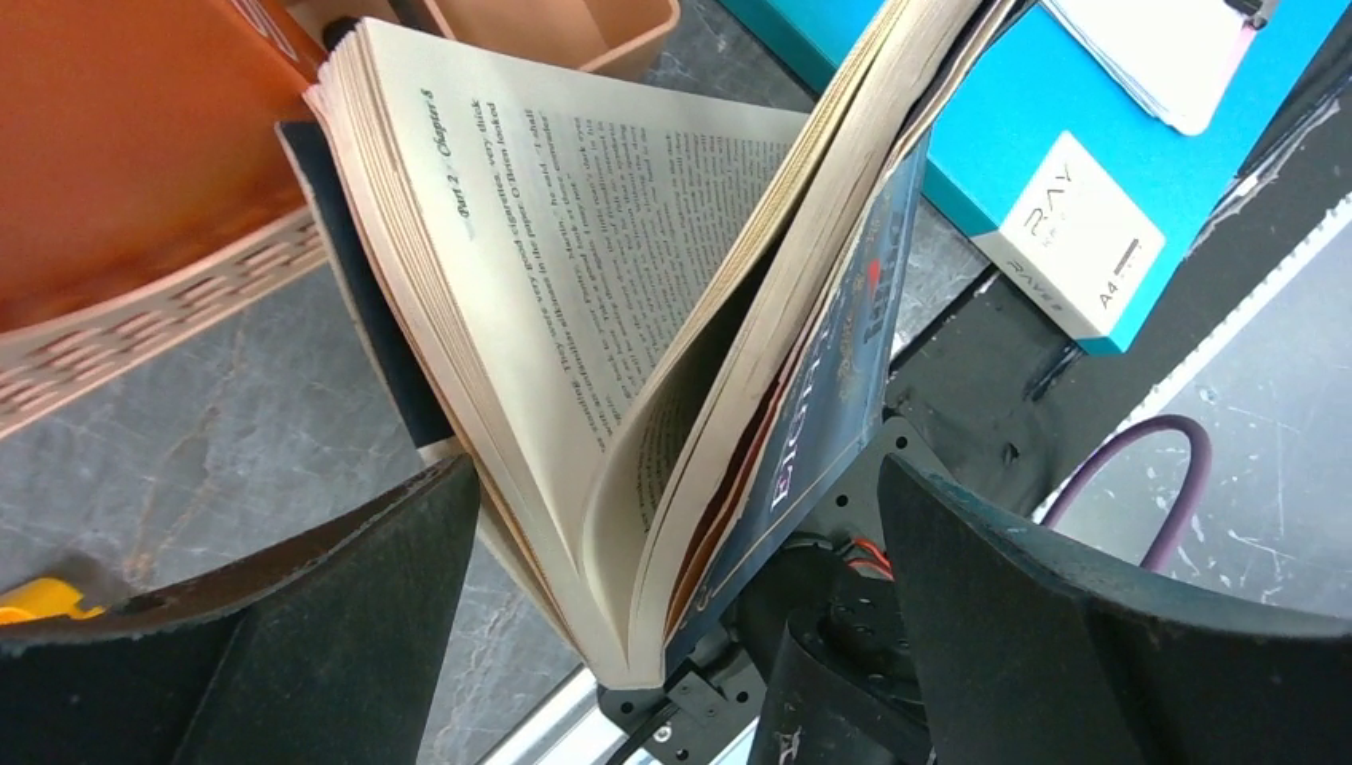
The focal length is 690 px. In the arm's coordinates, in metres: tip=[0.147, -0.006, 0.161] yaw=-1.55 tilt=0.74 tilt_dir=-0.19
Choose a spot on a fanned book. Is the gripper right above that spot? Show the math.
Fanned book: pixel (640, 349)
Going straight down, the gripper lands at: (677, 470)
Error right in the image ~ -0.003 m
Error up in the image ~ 0.021 m
Image right, in the arm's axes = (cos(yaw), sin(yaw)) = (cos(-1.55), sin(-1.55)) = (0.021, -1.000)
Image up, in the arm's axes = (-sin(yaw), cos(yaw)) = (1.000, 0.021)
Move = error right * image right + error up * image up = -0.003 * (0.021, -1.000) + 0.021 * (1.000, 0.021) = (0.021, 0.003) m
Target = tip + move = (0.147, -0.006) + (0.021, 0.003) = (0.168, -0.003) m
Length of the move = sqrt(0.021**2 + 0.003**2) = 0.021 m
Lined up (within 0.02 m)? 0.021 >= 0.02, so no
